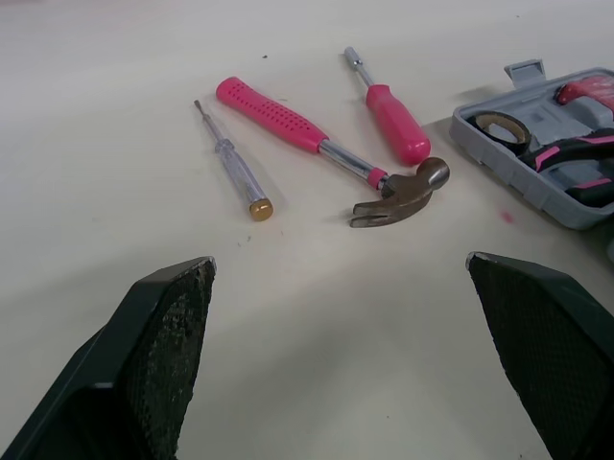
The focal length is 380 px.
Which is farther from the spot the photo was taken from, pixel (250,244) or pixel (497,293)?
pixel (250,244)
Which is farther from the spot the photo was taken from, pixel (397,183) or pixel (231,111)?
pixel (231,111)
Which is farther from the spot the photo was taken from, pixel (317,280) or pixel (484,220)?
pixel (484,220)
i need the depth for pixel (398,242)
21.1cm
How much is the distance from pixel (497,293) to pixel (250,244)?
13.2cm
